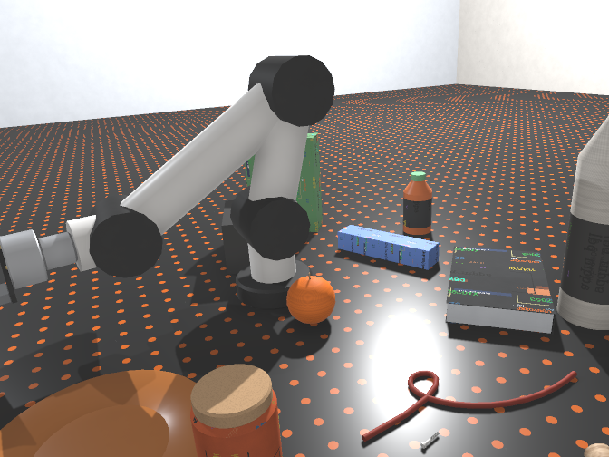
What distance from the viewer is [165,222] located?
2.367 feet

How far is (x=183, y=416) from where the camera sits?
54.5cm

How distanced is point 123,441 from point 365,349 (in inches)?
12.25

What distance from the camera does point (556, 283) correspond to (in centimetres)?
79.1

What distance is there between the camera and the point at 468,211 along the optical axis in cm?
114.2

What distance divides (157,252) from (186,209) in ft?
0.246

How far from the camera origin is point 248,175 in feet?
3.494

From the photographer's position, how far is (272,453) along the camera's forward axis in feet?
1.425

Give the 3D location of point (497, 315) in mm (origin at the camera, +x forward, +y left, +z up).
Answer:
(675, -272, -122)

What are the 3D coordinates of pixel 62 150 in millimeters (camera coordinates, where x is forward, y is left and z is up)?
(2213, 1079, 347)

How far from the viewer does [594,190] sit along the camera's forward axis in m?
0.608

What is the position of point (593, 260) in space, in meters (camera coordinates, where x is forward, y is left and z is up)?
(0.633, -0.383, -0.043)

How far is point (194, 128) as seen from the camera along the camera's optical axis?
263.8cm

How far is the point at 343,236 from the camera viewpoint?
3.160 feet

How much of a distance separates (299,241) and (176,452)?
352 mm

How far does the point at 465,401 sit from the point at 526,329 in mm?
183

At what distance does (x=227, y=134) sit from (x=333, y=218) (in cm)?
50.0
